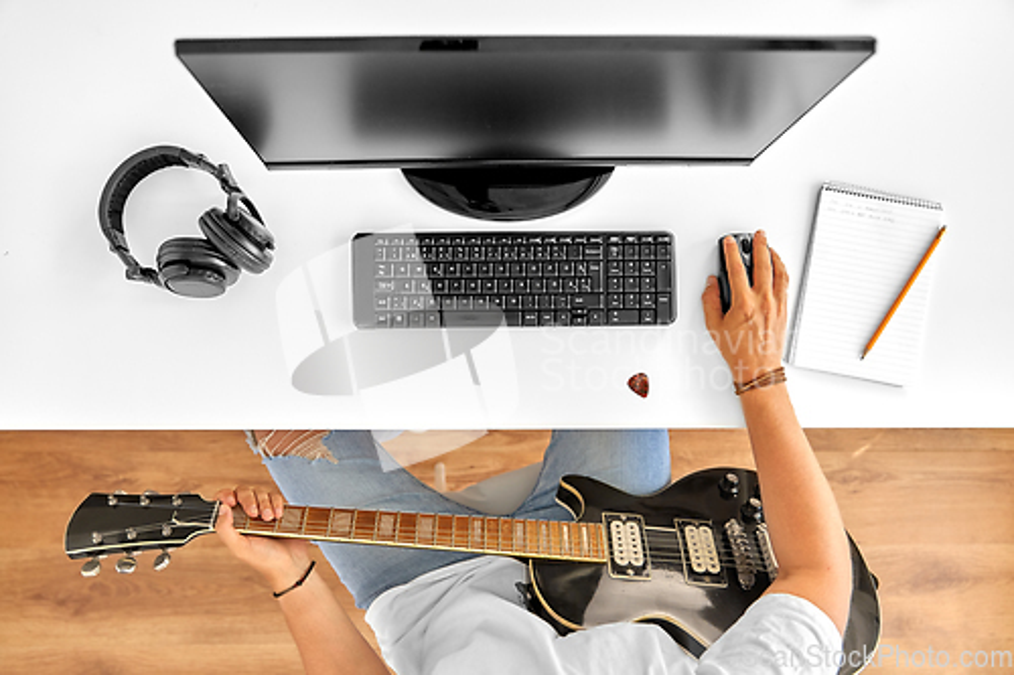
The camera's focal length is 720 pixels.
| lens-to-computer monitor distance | 24.3 in. |
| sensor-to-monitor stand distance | 31.4 in. |
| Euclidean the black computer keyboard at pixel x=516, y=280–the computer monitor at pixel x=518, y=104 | 9.2 in. |
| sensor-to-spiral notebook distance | 31.9 in. |
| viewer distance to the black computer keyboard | 31.7 in. |
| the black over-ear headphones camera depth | 28.5 in. |
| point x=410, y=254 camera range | 31.4 in. |
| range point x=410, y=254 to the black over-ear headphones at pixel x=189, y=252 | 8.8 in. |
